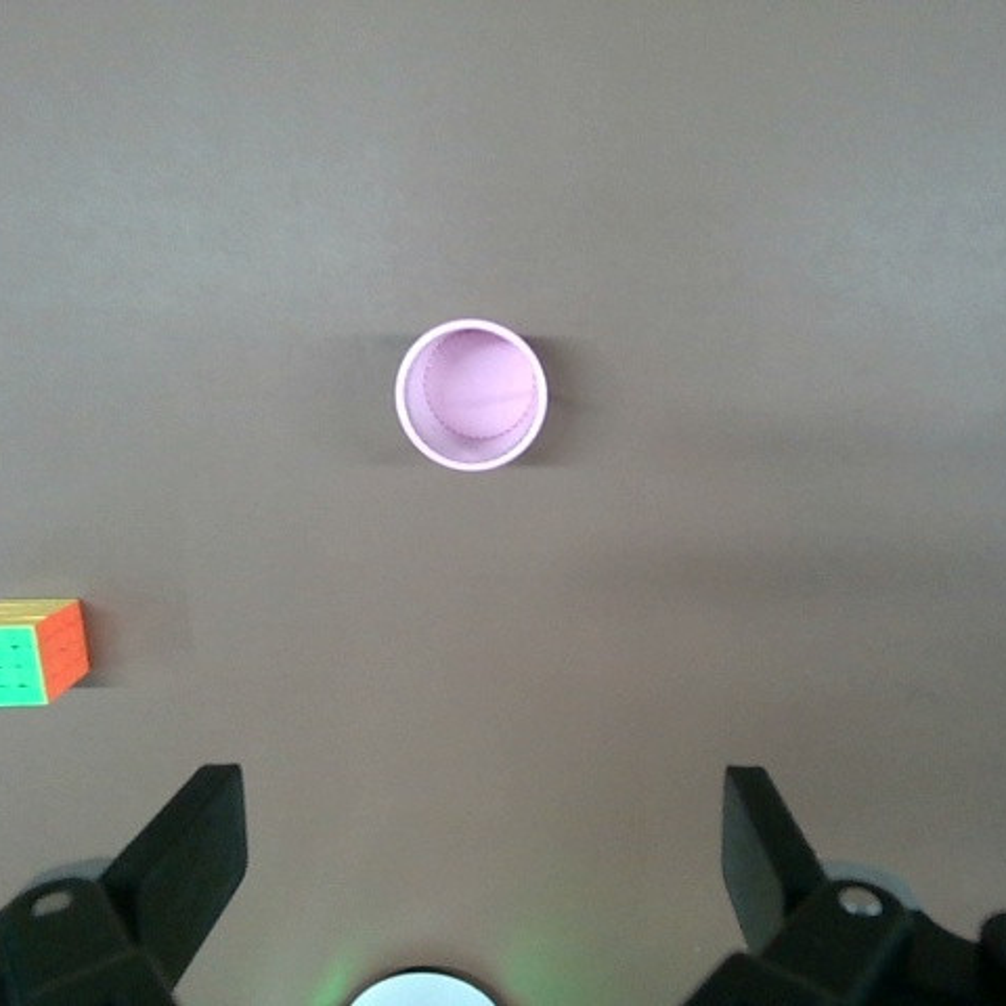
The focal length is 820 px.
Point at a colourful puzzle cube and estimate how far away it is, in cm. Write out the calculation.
Position in the image: (19, 650)
Edge pixels: (17, 600), (17, 705)
Size in the image = 705 - 600 = 105 px
True size ≈ 7.6 cm
Distance = focal length × true size / size in the image = 820 × 7.6 / 105 = 59.4 cm
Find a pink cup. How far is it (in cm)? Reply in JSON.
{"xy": [472, 388], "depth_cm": 57.5}
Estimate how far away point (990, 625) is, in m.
0.628
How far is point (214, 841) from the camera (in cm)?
13.8
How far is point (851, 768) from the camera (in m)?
0.653
